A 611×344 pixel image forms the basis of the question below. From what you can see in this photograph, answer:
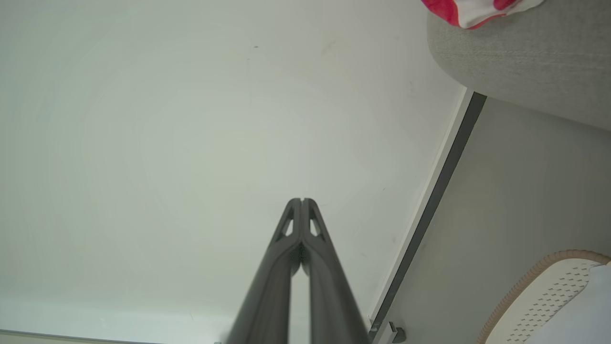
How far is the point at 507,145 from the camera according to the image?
530mm

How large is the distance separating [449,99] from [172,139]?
720mm

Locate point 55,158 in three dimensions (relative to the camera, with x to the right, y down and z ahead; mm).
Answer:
(-676, -85, 601)

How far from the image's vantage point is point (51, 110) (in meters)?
0.54

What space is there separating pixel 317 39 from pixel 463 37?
1.130 feet

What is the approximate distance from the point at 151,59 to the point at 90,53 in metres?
0.13

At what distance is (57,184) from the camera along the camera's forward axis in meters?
0.64

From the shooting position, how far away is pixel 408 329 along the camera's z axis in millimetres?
860

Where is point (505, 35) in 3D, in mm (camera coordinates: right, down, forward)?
(172, -133, 190)

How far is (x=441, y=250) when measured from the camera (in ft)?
2.40

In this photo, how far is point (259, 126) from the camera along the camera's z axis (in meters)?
0.60

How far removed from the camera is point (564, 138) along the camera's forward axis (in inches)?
16.09

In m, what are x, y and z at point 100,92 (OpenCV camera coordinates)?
(-0.482, -0.230, 0.531)

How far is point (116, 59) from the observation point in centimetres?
49.9

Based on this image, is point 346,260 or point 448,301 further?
point 346,260

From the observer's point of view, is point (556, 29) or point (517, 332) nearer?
point (556, 29)

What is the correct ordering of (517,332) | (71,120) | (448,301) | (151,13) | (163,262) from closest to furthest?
(517,332) → (151,13) → (71,120) → (448,301) → (163,262)

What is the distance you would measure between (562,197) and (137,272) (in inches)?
47.15

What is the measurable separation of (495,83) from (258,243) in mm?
723

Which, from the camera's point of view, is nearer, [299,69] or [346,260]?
[299,69]

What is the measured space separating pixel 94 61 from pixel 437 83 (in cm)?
79.9

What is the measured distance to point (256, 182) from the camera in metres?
0.68

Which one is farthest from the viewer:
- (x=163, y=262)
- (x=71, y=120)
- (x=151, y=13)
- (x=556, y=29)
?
(x=163, y=262)
